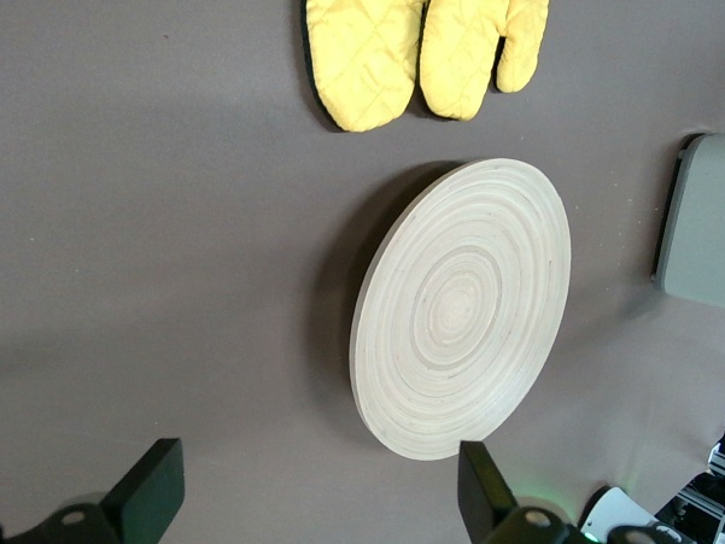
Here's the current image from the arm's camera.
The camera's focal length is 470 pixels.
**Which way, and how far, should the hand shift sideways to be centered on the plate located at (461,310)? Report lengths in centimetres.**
Something like 12.2 centimeters right.

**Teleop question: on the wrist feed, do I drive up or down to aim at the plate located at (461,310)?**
Move the hand up.

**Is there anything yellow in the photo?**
Yes, there is something yellow in the photo.

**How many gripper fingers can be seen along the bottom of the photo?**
Two gripper fingers can be seen.

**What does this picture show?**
A robot's gripper is over a grey surface with a pale round disc marked with concentric rings, a yellow quilted item at the top and a grey object at the right edge.

